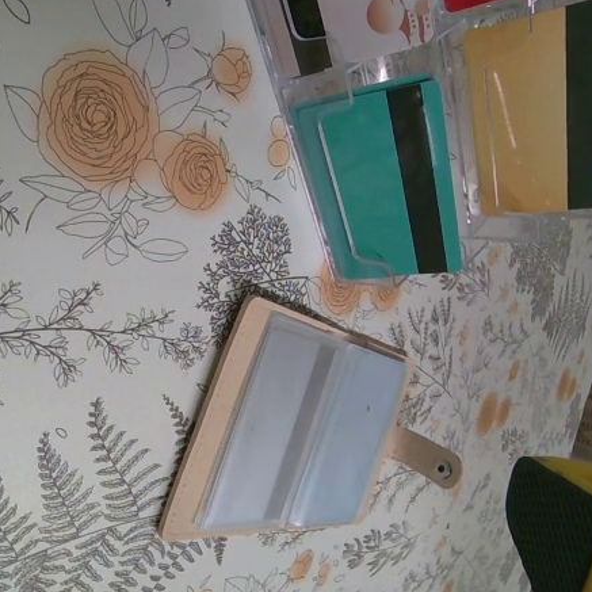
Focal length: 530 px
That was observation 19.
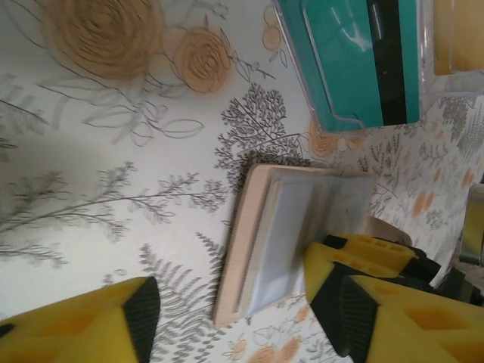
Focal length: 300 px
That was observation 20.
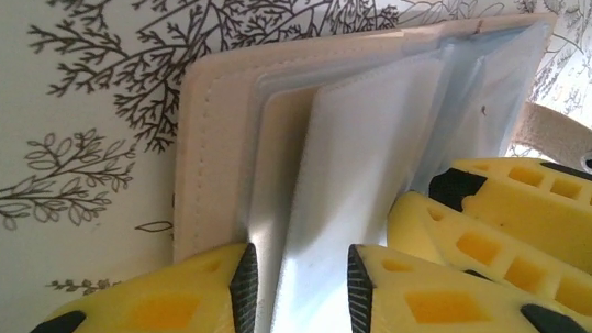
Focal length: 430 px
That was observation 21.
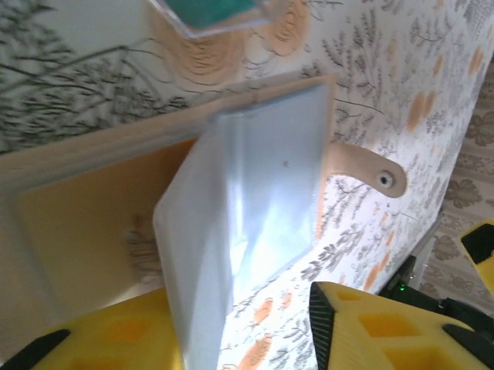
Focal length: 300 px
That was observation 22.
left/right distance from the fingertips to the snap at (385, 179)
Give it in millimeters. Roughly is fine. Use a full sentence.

To be in line with the snap at (385, 179), the fingertips should slide 73 millimeters right.

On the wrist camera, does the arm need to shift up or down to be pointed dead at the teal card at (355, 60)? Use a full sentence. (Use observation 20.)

To face the teal card at (355, 60) head-on, the arm should shift in its camera frame up.

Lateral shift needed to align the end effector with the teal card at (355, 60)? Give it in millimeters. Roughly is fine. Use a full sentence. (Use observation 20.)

The left/right displacement of the teal card at (355, 60) relative to the tool tip is 55 millimeters right.

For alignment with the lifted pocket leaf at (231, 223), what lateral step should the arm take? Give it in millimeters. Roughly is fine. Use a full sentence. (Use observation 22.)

The off-center distance of the lifted pocket leaf at (231, 223) from the gripper centerline is 9 millimeters left.

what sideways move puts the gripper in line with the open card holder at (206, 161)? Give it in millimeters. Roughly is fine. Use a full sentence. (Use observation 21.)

The off-center distance of the open card holder at (206, 161) from the gripper centerline is 18 millimeters left.

